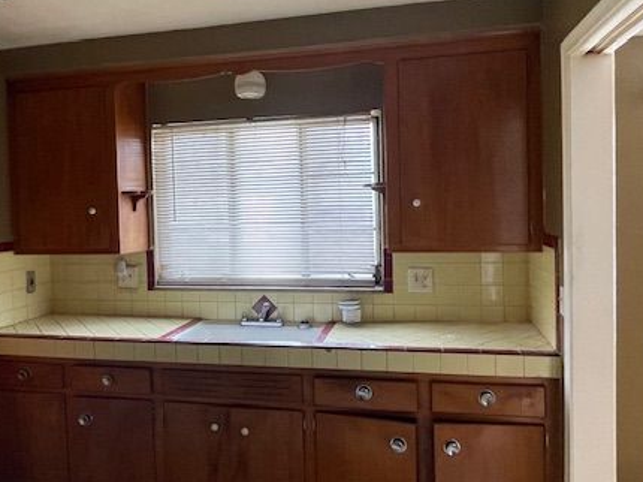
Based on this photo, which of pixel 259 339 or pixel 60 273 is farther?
pixel 60 273

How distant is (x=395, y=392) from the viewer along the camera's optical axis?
2.20 meters

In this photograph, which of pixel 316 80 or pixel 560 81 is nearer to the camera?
pixel 560 81

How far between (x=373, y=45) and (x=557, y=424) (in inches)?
69.1

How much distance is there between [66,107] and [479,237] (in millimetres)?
2152

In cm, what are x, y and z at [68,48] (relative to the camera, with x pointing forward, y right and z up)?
(257, -130, 98)

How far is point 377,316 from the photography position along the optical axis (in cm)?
272

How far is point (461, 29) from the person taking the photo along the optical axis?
2.20m

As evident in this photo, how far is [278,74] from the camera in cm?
278

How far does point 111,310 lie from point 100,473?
2.96 feet

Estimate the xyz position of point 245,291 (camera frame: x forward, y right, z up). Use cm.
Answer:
(286, -42, -28)

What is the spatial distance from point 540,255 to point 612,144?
2.24 feet

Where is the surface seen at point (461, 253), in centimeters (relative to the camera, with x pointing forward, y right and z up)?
(261, 69, -6)

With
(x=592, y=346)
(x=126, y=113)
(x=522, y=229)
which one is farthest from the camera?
(x=126, y=113)

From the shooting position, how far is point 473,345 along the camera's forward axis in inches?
87.2

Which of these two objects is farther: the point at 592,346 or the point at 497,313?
the point at 497,313

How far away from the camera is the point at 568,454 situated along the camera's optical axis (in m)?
2.00

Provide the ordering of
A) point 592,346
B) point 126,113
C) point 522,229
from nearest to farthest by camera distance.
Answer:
1. point 592,346
2. point 522,229
3. point 126,113

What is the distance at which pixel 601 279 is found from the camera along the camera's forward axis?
1.87 meters

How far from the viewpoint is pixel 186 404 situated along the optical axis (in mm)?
2379

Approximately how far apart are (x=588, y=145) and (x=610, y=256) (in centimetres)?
40

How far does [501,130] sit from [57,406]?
2450 mm

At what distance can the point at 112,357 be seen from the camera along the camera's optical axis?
243 cm
